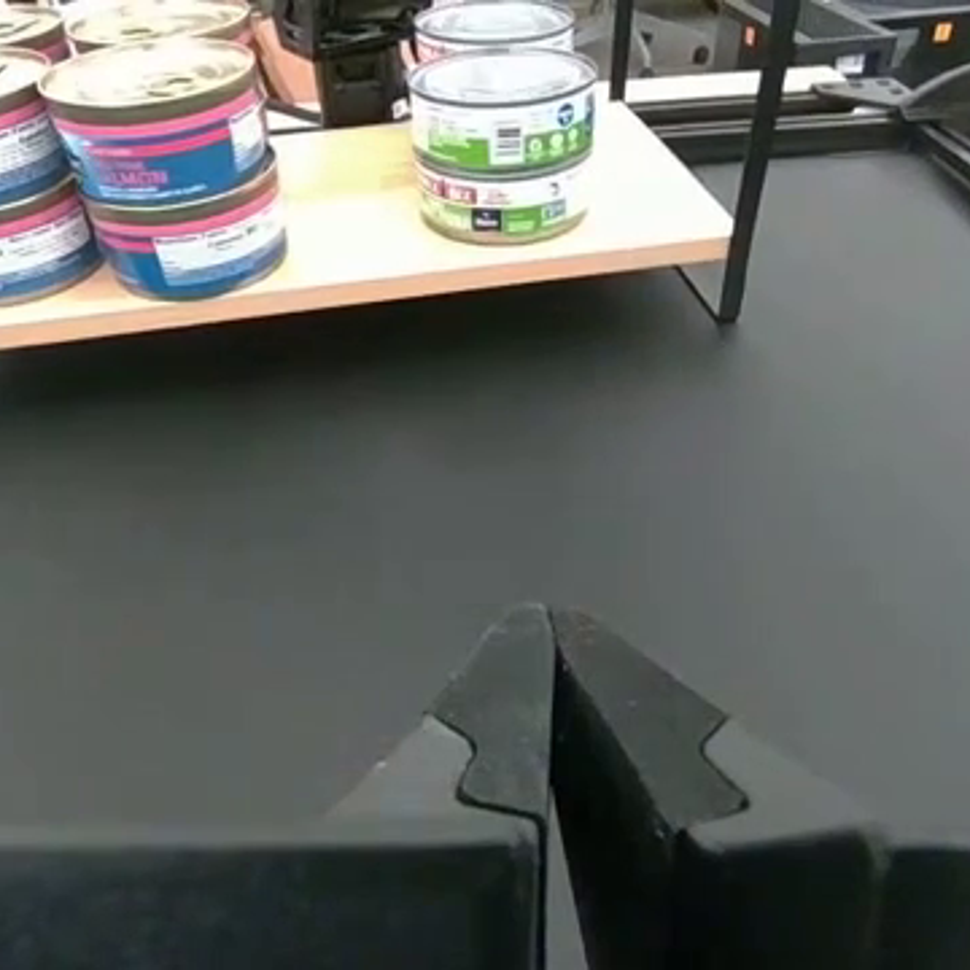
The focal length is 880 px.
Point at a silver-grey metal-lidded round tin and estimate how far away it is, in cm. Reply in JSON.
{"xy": [499, 98], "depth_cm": 37.1}
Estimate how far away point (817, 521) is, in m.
0.330
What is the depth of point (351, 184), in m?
0.471
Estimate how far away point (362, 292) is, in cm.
39.5
